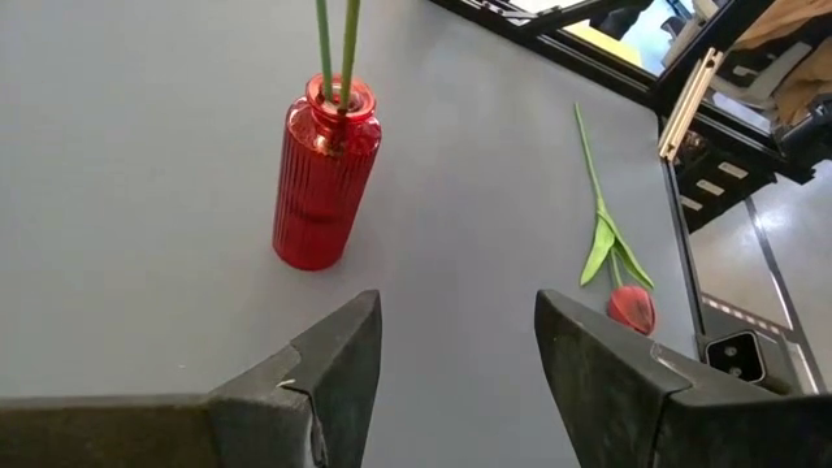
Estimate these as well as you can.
how far left or right do the fingers have to go to be in line with the red tulip
I need it in m.

0.162 right

how far should the hand go to the side and up or down to be in front of the red vase located at 330,137
I need it in m.

0.055 left; 0.031 up

To center the gripper on the green stem located at 345,73, go left or right?

left

What's the along-axis gap between the gripper tips and the green stem located at 345,73 in m? Leave out the unit.

0.118

What's the approach distance from the fingertips to the red tulip in m? Leave out the unit.

0.208

From what the wrist cam shows, up or down to be dead-on the green stem located at 345,73?

up

